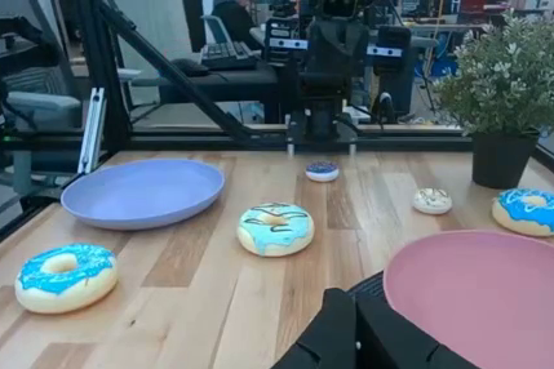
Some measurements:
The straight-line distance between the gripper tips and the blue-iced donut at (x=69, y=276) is 322 millimeters.
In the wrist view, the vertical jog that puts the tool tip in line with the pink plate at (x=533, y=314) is 122 millimeters down.
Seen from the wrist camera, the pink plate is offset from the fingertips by 166 millimeters to the right.
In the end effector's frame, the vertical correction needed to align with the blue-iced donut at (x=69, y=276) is 100 millimeters down.
